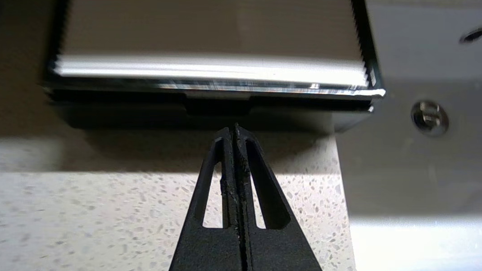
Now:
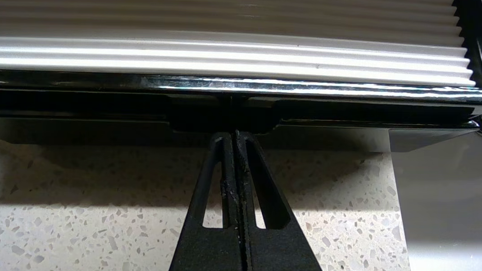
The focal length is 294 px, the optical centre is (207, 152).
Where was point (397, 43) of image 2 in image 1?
[323, 60]
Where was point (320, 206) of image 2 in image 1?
[285, 171]
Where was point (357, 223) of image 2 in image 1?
[311, 183]
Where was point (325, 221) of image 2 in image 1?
[288, 181]
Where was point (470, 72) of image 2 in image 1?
[367, 75]
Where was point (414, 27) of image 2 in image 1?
[334, 50]
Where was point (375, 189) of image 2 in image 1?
[323, 160]
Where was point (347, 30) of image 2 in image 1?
[293, 52]
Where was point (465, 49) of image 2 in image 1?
[364, 62]
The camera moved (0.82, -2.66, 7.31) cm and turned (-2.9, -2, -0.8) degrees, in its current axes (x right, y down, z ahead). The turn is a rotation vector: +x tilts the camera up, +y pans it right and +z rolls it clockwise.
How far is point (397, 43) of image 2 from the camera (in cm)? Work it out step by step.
Match in image 1: (323, 60)
Lens distortion: small
Without the rotation = (323, 60) rotated by (2.9, 2, 0.8) degrees = (339, 44)
Parallax in x = 339 − 397 = -58 px
Pixels from centre = 339 − 207 = 132 px
Depth = (focal length × move right − pixels from centre × move ahead) / parallax = (294 × 0.82 − 132 × 7.31) / (-58) = (241.08 − 964.92) / (-58) = -723.84 / (-58) = 12.5 cm
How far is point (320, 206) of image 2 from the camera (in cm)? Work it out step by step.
Match in image 1: (285, 171)
Lens distortion: small
Without the rotation = (285, 171) rotated by (2.9, 2, 0.8) degrees = (296, 157)
Parallax in y = 157 − 206 = -49 px
Pixels from centre = 157 − 152 = 5 px
Depth = (focal length × move down − pixels from centre × move ahead) / parallax = (294 × (-2.66) − 5 × 7.31) / (-49) = (-782.04 − 36.55) / (-49) = -818.59 / (-49) = 16.7 cm
